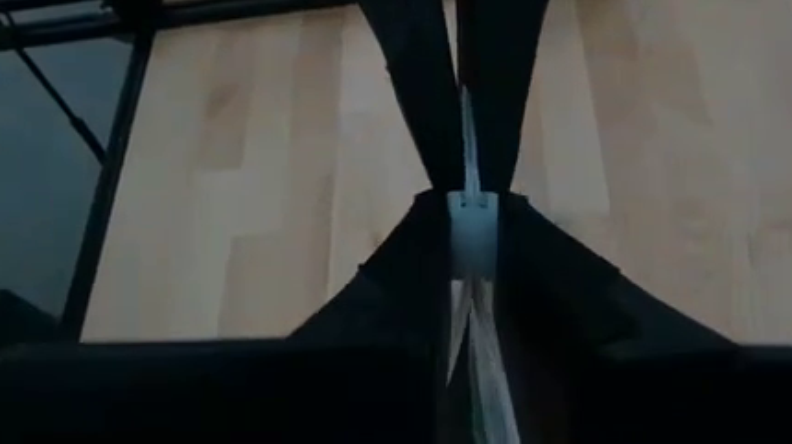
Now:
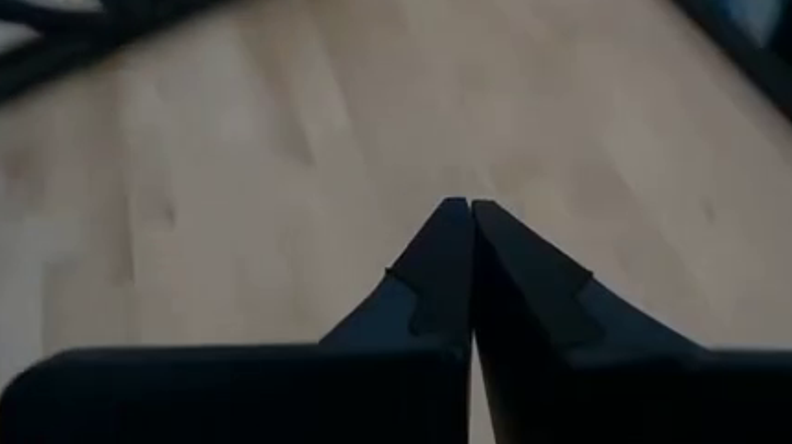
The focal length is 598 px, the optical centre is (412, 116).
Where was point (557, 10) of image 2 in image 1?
out of view
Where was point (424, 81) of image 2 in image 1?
[712, 191]
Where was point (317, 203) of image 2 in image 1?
hidden
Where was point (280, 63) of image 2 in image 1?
[535, 94]
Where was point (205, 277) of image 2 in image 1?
hidden
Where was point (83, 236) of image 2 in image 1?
[278, 222]
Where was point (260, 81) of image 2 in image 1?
hidden
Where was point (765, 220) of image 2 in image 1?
out of view
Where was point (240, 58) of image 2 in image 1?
hidden
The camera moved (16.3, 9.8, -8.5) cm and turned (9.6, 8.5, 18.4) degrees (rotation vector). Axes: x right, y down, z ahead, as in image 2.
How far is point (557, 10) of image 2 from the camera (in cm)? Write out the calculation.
Match in image 1: out of view, so can't triangulate
Depth by eye ~ 55.4 cm
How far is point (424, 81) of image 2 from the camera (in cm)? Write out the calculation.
Match in image 1: (712, 191)
Lens distortion: small
Without the rotation = (712, 191) rotated by (-9.6, -8.5, -18.4) degrees = (637, 204)
Disparity in x = 637 - 424 = 213 px
Pixels from centre = 637 - 412 = 225 px
Depth = (focal length * move right - pixels from centre * move ahead) / disparity = (598 * 16.3 - 225 * (-8.5)) / 213 = (9747.4 - (-1912.5)) / 213 = 11659.9 / 213 = 54.7 cm
